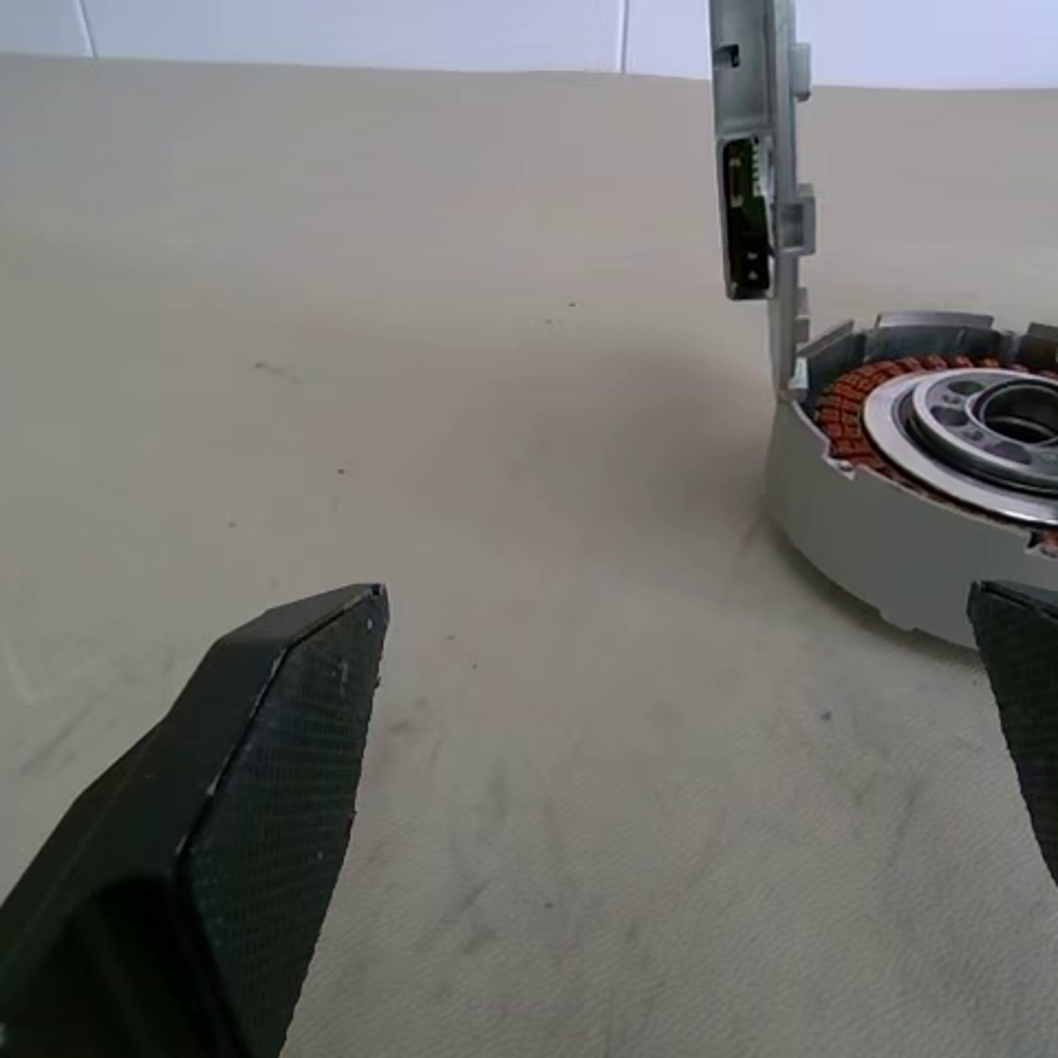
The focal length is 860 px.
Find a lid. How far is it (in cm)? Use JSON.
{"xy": [757, 60], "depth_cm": 12.6}
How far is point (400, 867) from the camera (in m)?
0.115
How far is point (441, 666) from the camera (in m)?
0.144
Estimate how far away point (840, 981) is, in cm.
10.5
